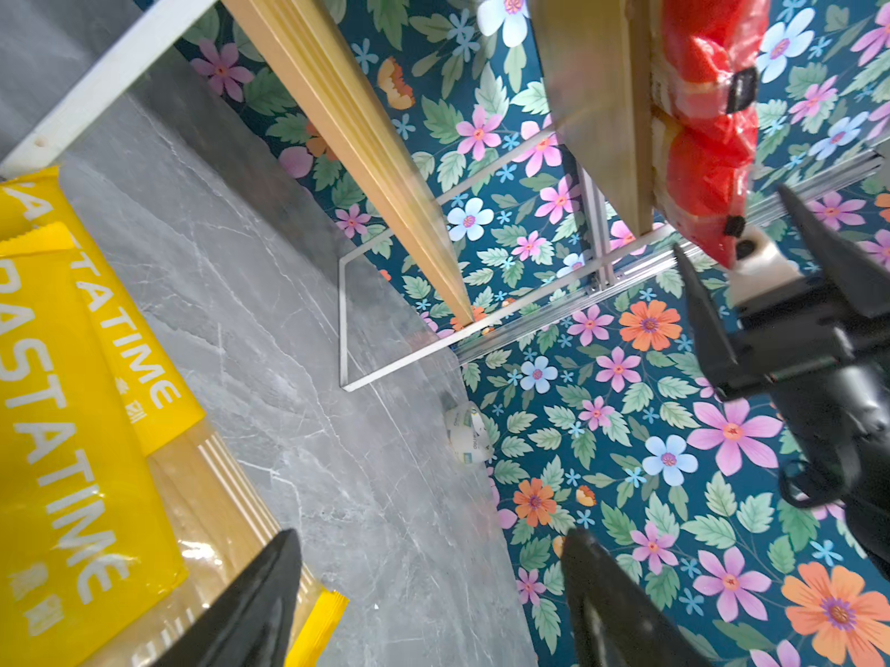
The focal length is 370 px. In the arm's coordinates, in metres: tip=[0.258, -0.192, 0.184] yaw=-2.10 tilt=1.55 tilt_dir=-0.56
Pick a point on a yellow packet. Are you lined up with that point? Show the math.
Yellow packet: at (52, 554)
Where the gripper would land if lowered vertically: below the picture
Gap right in the picture ≈ -0.033 m
Gap up in the picture ≈ 0.026 m
Picture right, in the arm's axes = (cos(yaw), sin(yaw)) = (cos(-2.10), sin(-2.10)) = (-0.505, -0.863)
Picture up, in the arm's axes = (-sin(yaw), cos(yaw)) = (0.863, -0.505)
Move = gap right * picture right + gap up * picture up = -0.033 * (-0.505, -0.863) + 0.026 * (0.863, -0.505) = (0.039, 0.015) m
Target = tip + move = (0.258, -0.192) + (0.039, 0.015) = (0.297, -0.177) m
Length of the move = sqrt(0.039^2 + 0.015^2) = 0.042 m
Lined up (within 0.02 m)? 0.042 >= 0.02, so no
